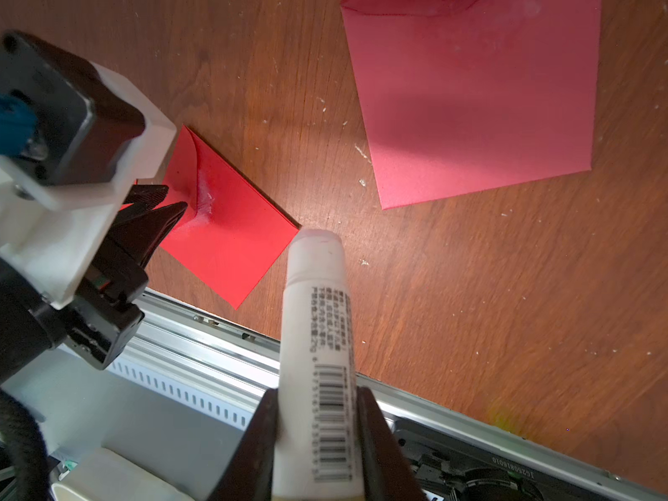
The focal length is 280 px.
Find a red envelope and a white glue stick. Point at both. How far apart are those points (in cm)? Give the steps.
Red envelope: pixel (475, 75), depth ≈ 14.2 cm
White glue stick: pixel (316, 449), depth ≈ 6.9 cm
Gap in the image plane ≈ 14.9 cm
Depth gap = 14.2 − 6.9 = 7.3 cm
Total distance = √(gap in the image plane² + depth gap²) = √(14.9² + 7.3²) = 16.6 cm
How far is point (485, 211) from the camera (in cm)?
16.5
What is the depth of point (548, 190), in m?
0.152
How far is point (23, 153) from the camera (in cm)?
9.0
